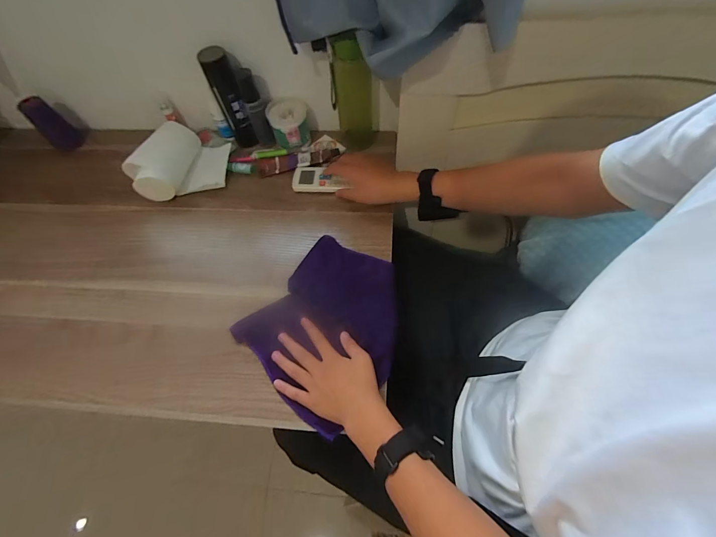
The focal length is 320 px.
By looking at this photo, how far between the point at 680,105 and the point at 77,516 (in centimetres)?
216.1

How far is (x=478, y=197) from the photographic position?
18.30 inches

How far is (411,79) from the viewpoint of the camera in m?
0.532

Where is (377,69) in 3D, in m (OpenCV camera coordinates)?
(0.027, -0.284, 0.460)

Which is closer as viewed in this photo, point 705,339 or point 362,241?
point 705,339

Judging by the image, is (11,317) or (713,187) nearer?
(713,187)

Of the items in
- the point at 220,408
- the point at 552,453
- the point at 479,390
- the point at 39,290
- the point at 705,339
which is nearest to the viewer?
the point at 705,339

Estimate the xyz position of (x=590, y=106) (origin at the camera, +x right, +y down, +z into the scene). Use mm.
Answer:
(398, -278, 554)

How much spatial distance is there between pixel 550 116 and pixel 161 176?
0.723m

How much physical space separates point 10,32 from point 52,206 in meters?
0.330

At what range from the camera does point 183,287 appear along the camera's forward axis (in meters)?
0.565

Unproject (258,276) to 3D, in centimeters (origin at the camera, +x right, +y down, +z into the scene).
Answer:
(-17.5, 1.4, 56.8)

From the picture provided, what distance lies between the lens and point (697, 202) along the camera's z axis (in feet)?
0.771

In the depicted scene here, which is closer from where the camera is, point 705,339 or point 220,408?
point 705,339

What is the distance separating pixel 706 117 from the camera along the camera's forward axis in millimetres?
264

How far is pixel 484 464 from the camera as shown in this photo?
1.146 feet

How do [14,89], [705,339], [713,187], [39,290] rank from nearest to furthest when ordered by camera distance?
[705,339]
[713,187]
[39,290]
[14,89]

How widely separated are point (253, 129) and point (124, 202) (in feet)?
0.982

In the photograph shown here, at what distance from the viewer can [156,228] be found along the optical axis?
24.53 inches

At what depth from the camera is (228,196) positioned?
651 millimetres

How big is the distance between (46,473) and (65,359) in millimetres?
1273

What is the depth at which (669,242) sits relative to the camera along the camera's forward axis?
23.9 centimetres

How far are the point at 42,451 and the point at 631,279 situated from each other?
76.72 inches
